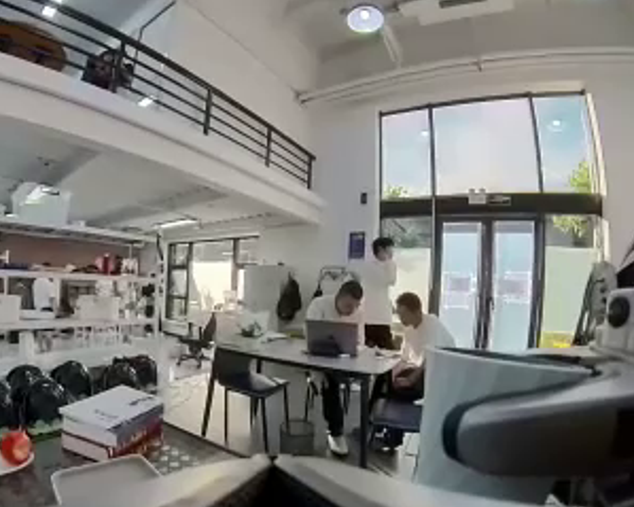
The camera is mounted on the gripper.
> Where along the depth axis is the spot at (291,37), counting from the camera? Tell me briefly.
5.24 meters from the camera.
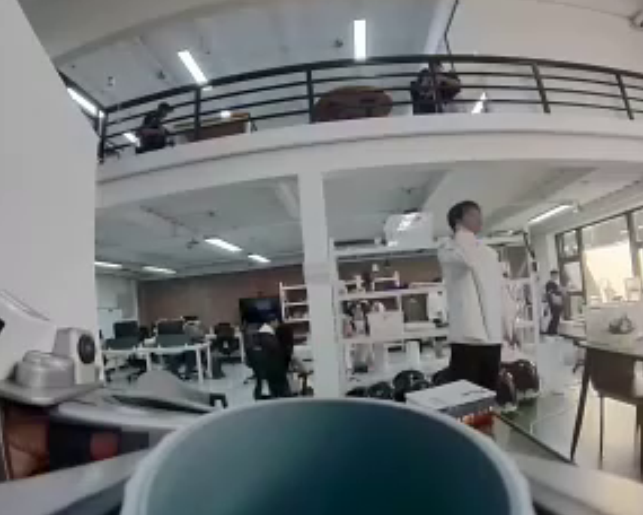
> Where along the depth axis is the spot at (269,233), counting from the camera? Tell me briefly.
6.13 meters from the camera.
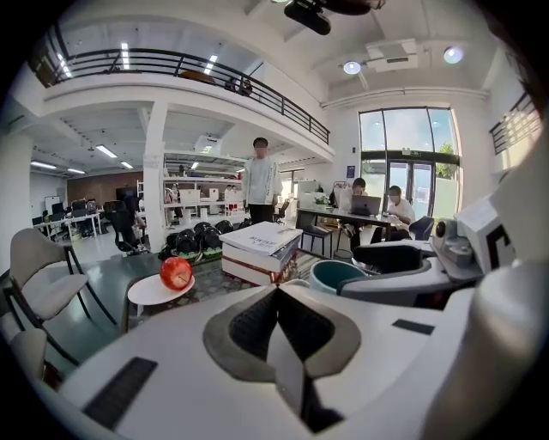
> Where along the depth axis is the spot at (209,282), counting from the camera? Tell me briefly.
0.31 meters from the camera.
